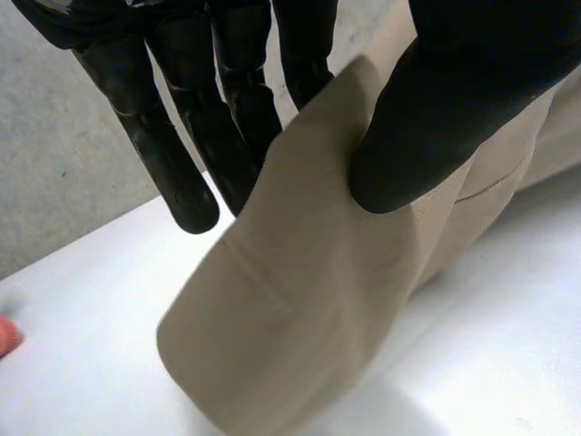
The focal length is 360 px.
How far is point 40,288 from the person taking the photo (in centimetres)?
45.5

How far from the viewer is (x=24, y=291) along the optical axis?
46.7cm

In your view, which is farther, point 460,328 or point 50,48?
point 50,48

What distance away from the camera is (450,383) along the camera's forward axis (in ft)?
0.61

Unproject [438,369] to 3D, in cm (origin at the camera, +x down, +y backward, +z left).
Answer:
(8.1, -19.4, -8.0)

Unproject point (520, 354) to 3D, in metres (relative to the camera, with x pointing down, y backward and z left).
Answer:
(0.070, -0.185, -0.120)

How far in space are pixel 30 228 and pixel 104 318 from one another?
1.062 feet

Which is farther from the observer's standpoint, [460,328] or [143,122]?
[460,328]

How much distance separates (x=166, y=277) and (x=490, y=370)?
0.29m

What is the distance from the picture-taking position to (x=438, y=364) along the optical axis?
0.20m

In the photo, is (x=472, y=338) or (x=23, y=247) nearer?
(x=472, y=338)

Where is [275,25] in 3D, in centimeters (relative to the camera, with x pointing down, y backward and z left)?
(-36.8, -66.8, 3.0)

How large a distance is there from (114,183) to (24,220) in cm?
13.8

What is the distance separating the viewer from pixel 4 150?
0.51 m

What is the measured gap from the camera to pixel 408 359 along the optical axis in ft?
0.67

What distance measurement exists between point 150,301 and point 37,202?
35.0cm

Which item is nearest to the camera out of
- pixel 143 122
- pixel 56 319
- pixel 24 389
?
pixel 143 122

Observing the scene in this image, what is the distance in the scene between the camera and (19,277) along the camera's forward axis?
0.52m

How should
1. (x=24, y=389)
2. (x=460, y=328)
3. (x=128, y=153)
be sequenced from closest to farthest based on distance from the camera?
(x=460, y=328)
(x=24, y=389)
(x=128, y=153)

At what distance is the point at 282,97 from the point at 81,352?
571mm

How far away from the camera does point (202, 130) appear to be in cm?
13.2

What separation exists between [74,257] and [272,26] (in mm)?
526

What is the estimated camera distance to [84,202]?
57.6cm
